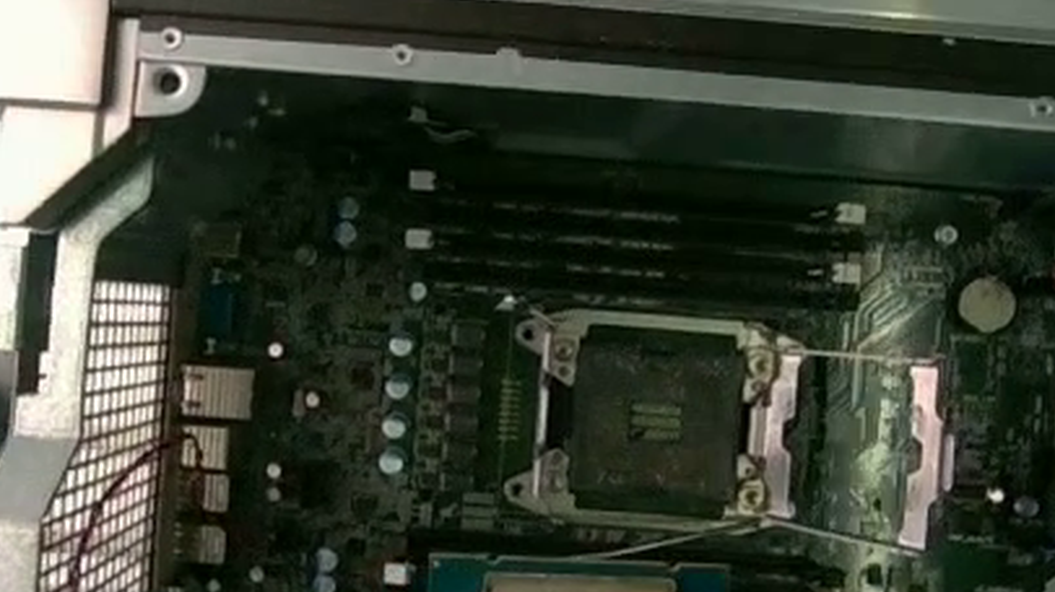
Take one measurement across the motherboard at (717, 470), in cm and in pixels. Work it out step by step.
Real size ≈ 29.7 cm
Edge pixels: (187, 437), (1043, 491)
Apparent size = √((1043 − 187)² + (491 − 437)²) = 858 px
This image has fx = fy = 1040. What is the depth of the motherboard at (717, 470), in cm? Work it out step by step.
Distance from the camera = focal length × real size ÷ apparent size = 1040 × 29.7 ÷ 858 = 36.0 cm
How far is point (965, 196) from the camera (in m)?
0.369
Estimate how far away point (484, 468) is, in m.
0.366
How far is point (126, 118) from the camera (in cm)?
22.2
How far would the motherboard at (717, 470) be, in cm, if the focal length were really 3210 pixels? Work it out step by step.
Distance from the camera = focal length × real size ÷ apparent size = 3210 × 29.7 ÷ 858 = 111.1 cm
